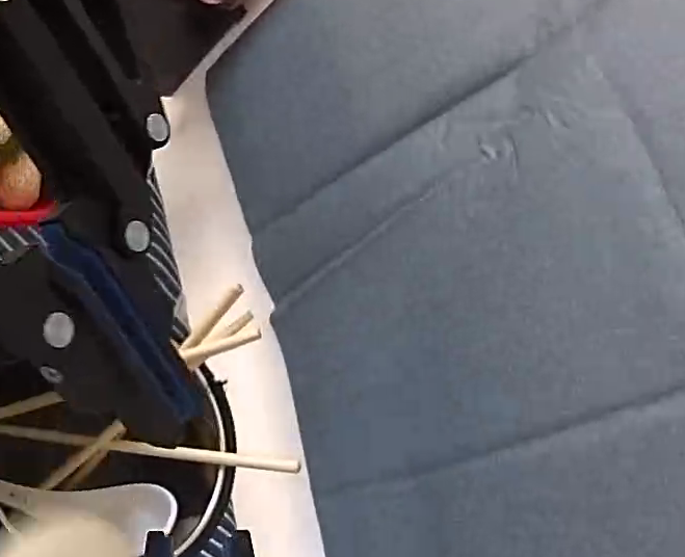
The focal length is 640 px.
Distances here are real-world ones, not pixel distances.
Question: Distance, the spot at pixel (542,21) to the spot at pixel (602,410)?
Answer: 21.3 centimetres

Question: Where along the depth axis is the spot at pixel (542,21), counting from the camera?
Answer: 33.7 centimetres

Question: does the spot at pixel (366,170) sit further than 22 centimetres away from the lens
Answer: yes

